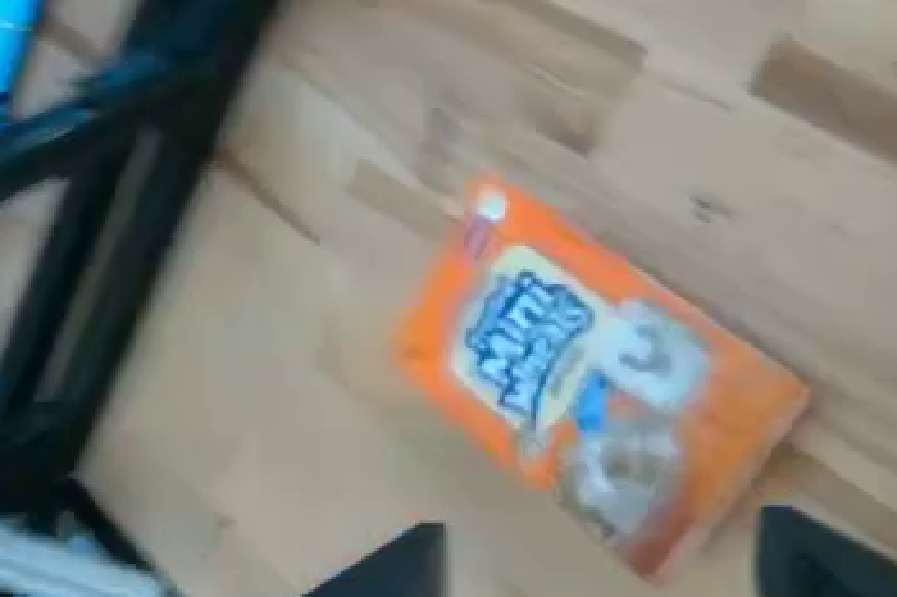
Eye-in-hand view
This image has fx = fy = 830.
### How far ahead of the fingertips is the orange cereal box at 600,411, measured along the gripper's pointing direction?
Looks like 180 mm.

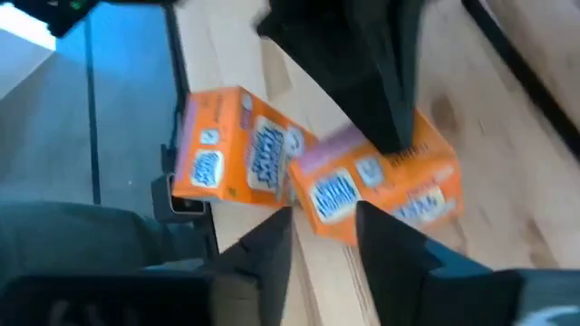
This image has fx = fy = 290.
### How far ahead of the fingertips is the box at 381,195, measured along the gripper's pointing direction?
Looks like 13 mm.

